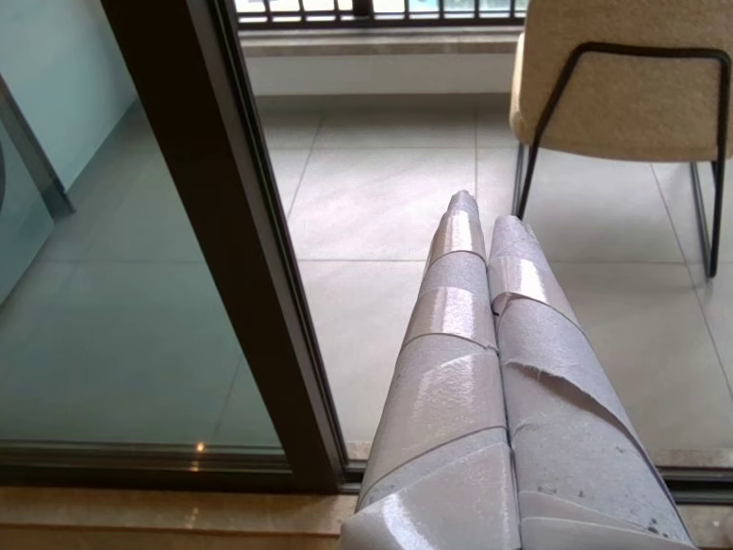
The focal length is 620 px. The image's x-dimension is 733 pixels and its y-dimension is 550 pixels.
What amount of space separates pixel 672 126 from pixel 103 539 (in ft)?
4.878

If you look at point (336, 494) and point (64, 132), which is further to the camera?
point (336, 494)

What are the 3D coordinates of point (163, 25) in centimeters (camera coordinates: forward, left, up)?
(60.2, 18.9, 23.4)

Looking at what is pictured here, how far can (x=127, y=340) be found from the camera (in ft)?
3.294

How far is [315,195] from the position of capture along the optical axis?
2061 millimetres

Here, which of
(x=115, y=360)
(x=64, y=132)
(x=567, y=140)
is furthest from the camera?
(x=567, y=140)

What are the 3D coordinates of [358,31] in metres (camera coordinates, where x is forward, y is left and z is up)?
(2.287, 0.027, 0.893)

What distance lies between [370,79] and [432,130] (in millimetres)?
314

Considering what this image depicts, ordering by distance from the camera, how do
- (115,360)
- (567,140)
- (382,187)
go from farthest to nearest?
(382,187), (567,140), (115,360)

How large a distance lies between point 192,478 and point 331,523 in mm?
300

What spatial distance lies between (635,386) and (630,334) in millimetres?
159

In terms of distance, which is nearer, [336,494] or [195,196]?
[195,196]

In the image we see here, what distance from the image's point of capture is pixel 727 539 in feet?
3.328

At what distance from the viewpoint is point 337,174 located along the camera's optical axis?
213.5 cm

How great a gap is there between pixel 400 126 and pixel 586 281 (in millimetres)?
997

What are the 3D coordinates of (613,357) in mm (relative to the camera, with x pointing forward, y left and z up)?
(1450, -609, -203)

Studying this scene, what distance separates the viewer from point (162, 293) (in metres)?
0.907

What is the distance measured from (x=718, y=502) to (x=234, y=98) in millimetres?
1079

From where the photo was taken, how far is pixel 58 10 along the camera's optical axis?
0.624m

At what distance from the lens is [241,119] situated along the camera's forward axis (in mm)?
712

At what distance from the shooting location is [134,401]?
1132mm

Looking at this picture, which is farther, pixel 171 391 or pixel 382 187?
pixel 382 187

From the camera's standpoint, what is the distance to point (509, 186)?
1983mm
